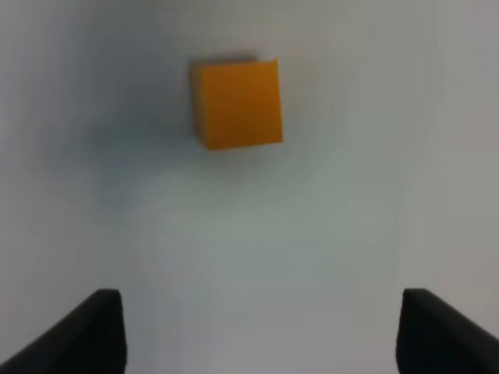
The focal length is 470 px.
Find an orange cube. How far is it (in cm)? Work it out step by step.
Location: (236, 100)
Edge pixels: (194, 108), (279, 101)
Apparent size = √((279 - 194)² + (108 - 101)²) = 85 px
True size ≈ 4.6 cm
Depth = focal length · true size / apparent size = 470 · 4.6 / 85 = 25.4 cm
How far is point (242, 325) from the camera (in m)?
0.293
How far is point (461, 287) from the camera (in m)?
0.321
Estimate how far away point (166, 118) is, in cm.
26.1
